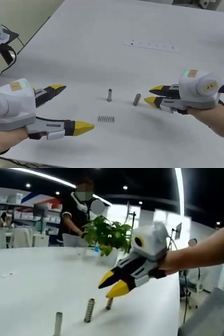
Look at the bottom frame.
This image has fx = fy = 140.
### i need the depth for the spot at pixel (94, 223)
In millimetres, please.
roughly 963 millimetres

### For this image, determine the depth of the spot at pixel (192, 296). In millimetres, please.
roughly 3787 millimetres

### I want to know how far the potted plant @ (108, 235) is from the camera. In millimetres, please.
roughly 930 millimetres

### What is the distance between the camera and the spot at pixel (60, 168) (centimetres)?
roughly 362.0 centimetres

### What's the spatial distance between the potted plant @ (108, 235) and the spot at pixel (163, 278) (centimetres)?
roughly 49.1 centimetres

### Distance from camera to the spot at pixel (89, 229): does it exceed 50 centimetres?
yes

